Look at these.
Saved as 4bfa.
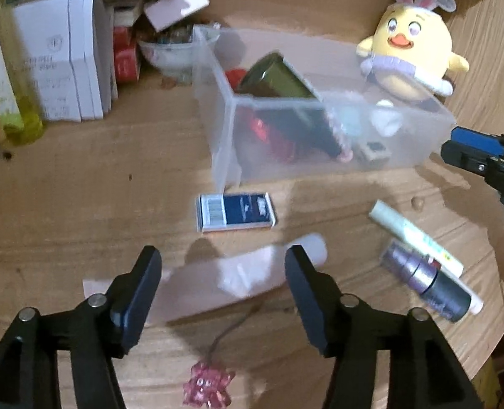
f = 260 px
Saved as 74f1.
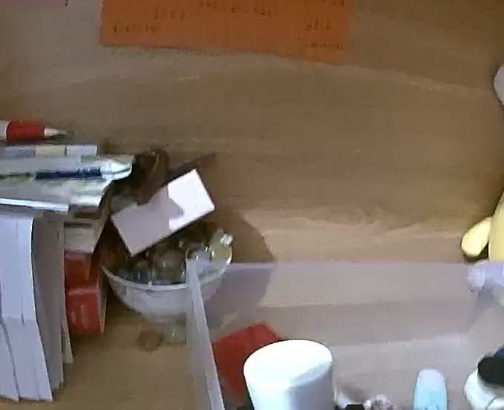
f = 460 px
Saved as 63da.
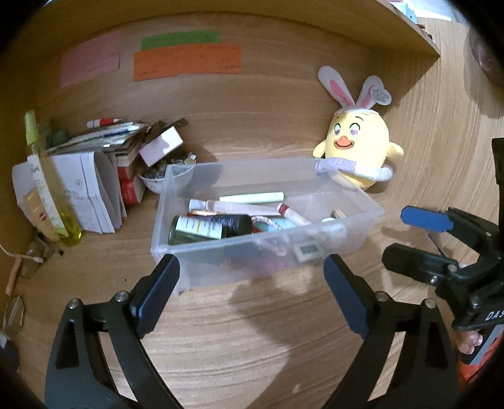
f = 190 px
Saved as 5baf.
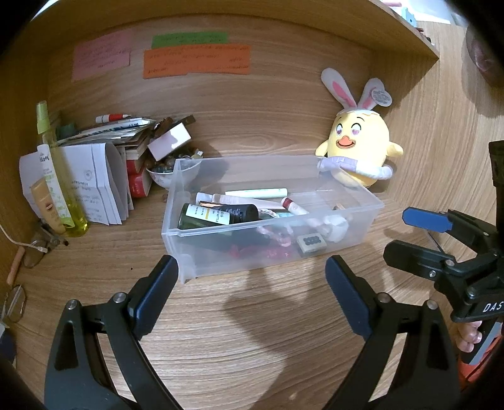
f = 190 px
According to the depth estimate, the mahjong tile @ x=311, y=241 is 212 millimetres from the camera.
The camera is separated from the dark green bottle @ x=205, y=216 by 178 millimetres.
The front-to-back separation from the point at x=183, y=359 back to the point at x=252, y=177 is 199 millimetres.
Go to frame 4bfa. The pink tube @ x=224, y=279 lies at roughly 147 millimetres from the camera.
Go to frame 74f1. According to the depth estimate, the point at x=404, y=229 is 476 millimetres from the camera.
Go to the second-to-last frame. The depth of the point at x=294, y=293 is 195 millimetres.
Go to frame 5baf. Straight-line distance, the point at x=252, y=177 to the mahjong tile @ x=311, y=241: 155 millimetres.
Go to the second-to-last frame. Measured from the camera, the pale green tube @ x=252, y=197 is 312 millimetres away.
